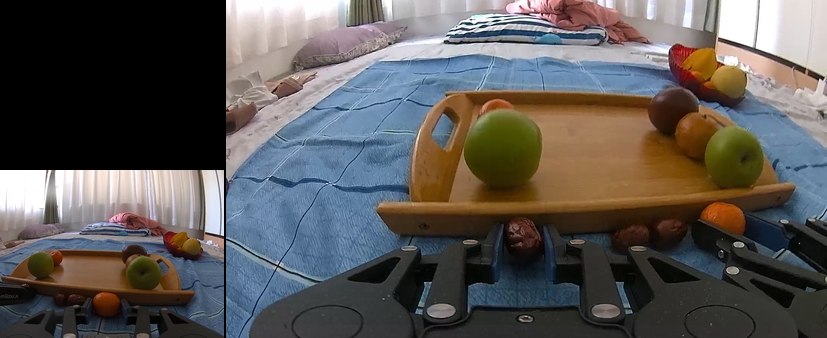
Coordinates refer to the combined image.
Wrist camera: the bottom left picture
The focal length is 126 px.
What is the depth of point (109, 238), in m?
0.983
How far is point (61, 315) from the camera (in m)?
0.089
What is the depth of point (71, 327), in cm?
6.6
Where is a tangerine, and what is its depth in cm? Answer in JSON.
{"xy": [106, 304], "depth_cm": 13.7}
